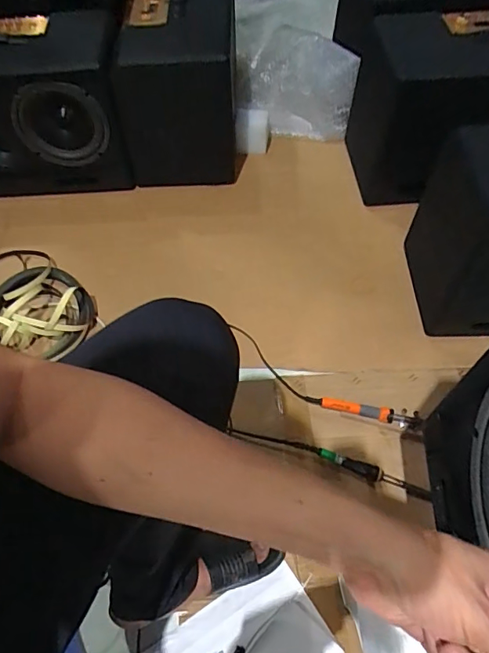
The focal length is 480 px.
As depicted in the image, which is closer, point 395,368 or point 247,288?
point 395,368

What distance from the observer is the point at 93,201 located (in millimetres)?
1265

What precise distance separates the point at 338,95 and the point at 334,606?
120.0 cm

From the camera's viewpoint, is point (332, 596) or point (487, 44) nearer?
point (332, 596)

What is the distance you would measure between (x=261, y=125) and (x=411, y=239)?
576 mm

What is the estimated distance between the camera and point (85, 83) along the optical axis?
40.62 inches

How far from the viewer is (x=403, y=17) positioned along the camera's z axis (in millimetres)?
1101

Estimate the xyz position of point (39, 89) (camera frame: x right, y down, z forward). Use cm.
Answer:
(-45.6, -52.4, 106.6)

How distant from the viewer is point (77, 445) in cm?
30.6

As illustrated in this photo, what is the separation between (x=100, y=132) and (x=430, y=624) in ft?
3.836

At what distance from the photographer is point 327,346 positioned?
1047 mm

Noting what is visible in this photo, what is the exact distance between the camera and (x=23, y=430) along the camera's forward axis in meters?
0.305

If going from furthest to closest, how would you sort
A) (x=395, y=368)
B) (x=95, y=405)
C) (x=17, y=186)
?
(x=17, y=186) → (x=395, y=368) → (x=95, y=405)

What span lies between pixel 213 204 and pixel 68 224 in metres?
0.378

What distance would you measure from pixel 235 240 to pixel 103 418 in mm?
935

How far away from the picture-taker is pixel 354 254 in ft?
3.854

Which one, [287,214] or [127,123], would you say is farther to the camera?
[287,214]

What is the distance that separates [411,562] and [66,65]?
1105mm

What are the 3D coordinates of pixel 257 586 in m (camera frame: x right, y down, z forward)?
(0.020, 0.408, 0.734)

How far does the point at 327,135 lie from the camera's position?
1.399 meters

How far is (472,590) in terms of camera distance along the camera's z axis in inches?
11.00

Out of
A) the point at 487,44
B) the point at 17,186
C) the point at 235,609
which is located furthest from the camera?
the point at 17,186

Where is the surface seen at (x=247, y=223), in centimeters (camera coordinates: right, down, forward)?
(0.5, -25.9, 123.1)
